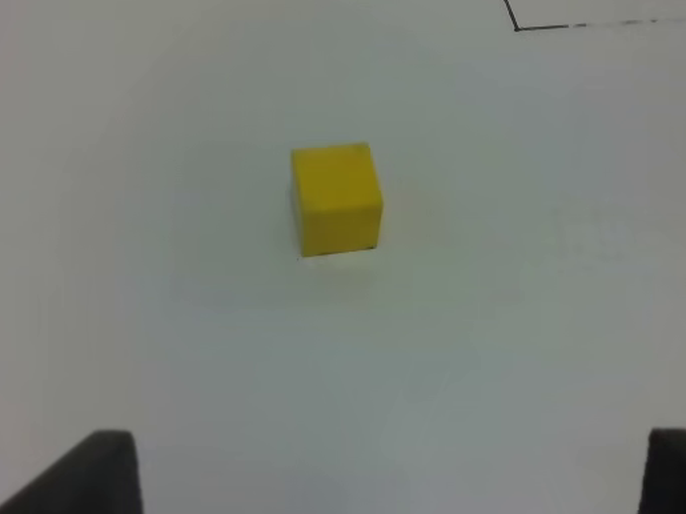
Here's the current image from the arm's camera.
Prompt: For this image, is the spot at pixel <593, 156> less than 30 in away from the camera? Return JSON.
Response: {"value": true}

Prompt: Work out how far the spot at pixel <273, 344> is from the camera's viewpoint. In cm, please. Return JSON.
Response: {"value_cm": 38.8}

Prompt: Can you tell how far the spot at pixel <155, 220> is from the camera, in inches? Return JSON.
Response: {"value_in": 16.7}

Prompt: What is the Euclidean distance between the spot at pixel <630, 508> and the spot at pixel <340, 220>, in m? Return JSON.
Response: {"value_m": 0.182}

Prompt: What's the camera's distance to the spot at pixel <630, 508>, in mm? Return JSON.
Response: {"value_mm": 348}

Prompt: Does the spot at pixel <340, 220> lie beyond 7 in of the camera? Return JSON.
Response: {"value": true}

